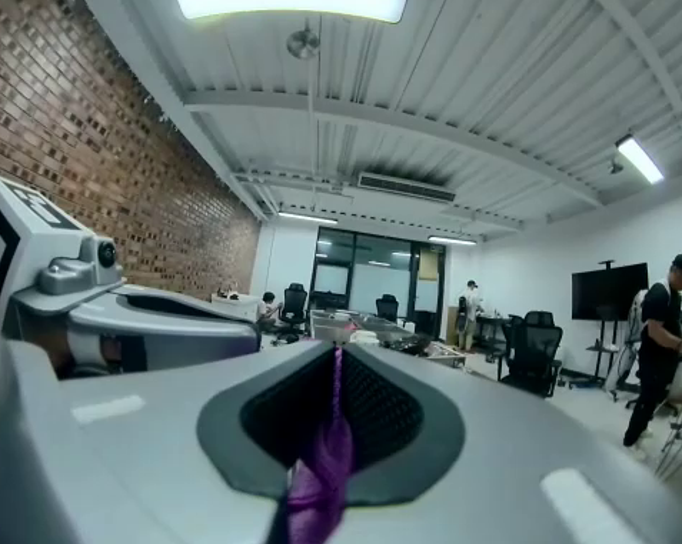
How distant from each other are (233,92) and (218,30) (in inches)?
27.26

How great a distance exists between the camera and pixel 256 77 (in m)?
1.358

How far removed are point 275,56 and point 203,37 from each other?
25.28 inches

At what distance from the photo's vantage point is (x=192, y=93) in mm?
1467

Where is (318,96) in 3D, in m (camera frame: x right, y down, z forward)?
(-0.230, -1.636, 1.620)

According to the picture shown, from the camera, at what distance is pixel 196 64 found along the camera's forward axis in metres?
1.144

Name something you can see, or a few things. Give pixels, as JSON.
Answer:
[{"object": "cloth", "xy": [318, 490]}]

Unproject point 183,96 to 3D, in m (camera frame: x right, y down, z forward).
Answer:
(-1.633, -1.633, 1.424)

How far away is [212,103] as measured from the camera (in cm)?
151.1

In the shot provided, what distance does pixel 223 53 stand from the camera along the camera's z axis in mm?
1067

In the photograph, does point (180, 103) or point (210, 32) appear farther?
point (180, 103)

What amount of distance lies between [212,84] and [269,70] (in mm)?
663

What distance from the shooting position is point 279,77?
1.367 meters

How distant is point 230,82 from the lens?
1393 millimetres

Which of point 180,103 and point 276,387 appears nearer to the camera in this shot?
point 276,387

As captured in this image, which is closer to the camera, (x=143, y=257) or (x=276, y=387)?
(x=276, y=387)

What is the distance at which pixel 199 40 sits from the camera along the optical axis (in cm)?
90.4

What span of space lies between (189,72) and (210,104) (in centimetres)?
39.9
